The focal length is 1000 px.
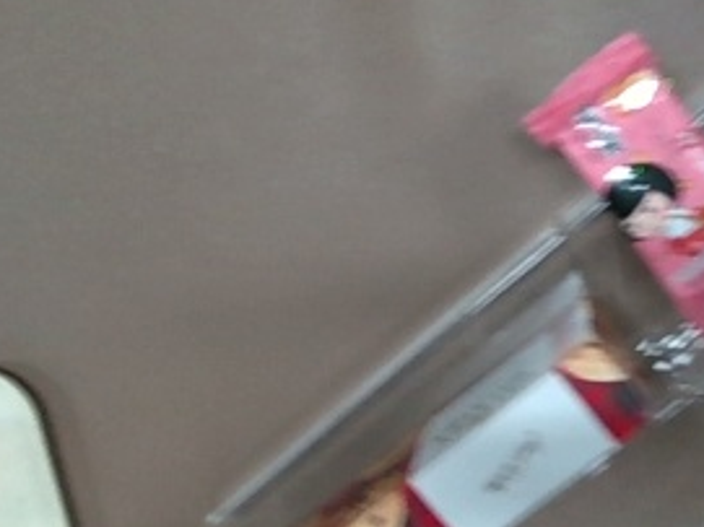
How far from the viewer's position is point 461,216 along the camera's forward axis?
0.491 m

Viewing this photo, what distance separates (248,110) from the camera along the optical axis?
1.666ft

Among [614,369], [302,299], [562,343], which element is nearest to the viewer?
[614,369]

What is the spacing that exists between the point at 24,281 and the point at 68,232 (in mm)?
36

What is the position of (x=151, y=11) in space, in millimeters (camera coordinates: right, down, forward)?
(-95, -122, 512)

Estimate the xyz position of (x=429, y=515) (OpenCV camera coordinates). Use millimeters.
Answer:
(31, 101, 395)

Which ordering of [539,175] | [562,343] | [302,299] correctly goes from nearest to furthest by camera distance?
[562,343], [539,175], [302,299]

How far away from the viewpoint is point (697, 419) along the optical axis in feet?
1.560

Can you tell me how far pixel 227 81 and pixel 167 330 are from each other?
130 mm

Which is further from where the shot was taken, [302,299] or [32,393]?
[32,393]

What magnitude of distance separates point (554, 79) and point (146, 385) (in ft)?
0.852

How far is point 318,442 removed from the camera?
0.520 meters

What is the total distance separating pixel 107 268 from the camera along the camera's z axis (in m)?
0.533

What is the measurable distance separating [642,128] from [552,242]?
0.304ft

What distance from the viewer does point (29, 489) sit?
0.555 m

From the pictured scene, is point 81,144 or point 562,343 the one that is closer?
point 562,343

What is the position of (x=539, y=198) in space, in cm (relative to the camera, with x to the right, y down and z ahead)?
(9.1, -3.1, 48.1)

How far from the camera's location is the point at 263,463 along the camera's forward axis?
528mm

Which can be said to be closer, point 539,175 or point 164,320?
point 539,175

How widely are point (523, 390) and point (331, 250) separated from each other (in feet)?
0.509

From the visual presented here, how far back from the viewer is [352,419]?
1.687 feet

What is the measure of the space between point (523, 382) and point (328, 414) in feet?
0.486

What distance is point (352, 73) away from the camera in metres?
0.494
